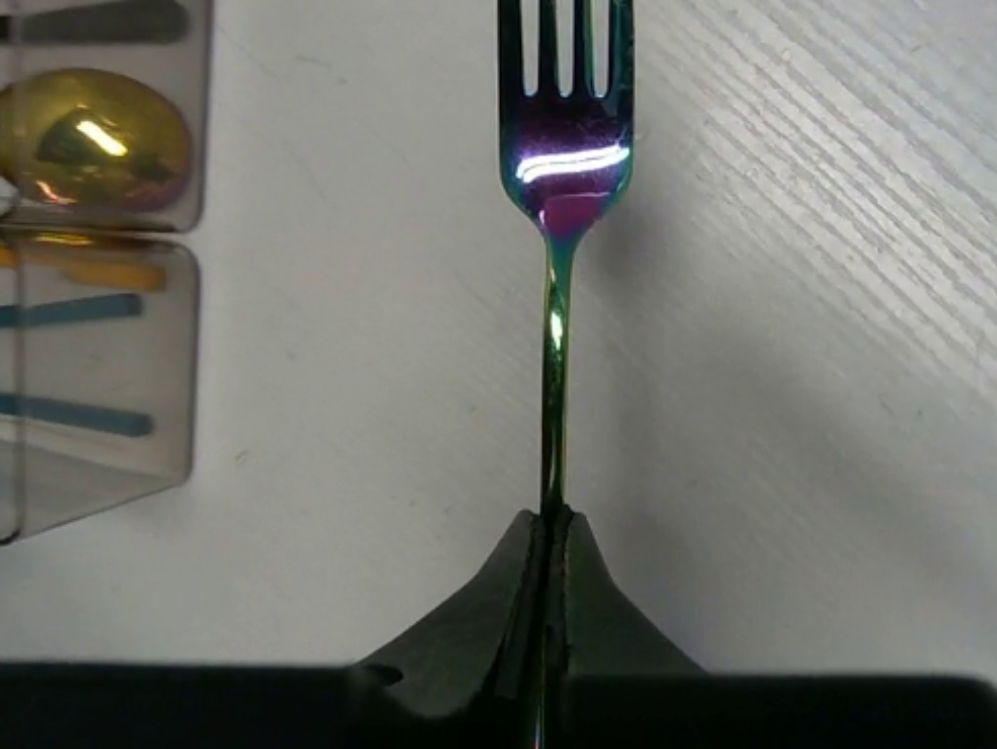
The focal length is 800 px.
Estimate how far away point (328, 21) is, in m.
0.21
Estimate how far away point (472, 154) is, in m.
0.21
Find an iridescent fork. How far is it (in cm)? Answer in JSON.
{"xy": [567, 142], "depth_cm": 13.5}
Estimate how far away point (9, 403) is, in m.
0.26
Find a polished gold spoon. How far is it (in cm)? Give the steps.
Pixel: (75, 136)
Edges: (61, 206), (74, 68)
Size in the image = √((74 - 61)² + (206 - 68)²) = 139 px
Real size ≈ 3.9 cm
Depth = focal length × real size / size in the image = 800 × 3.9 / 139 = 22.4 cm
